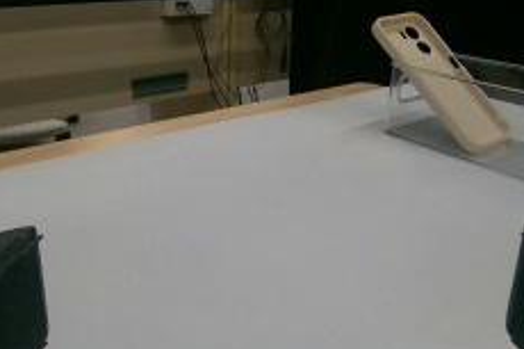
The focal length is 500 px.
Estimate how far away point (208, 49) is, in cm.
169.1
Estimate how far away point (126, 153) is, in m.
0.463
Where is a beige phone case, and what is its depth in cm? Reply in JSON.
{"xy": [438, 83], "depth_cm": 48.9}
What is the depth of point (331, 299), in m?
0.273
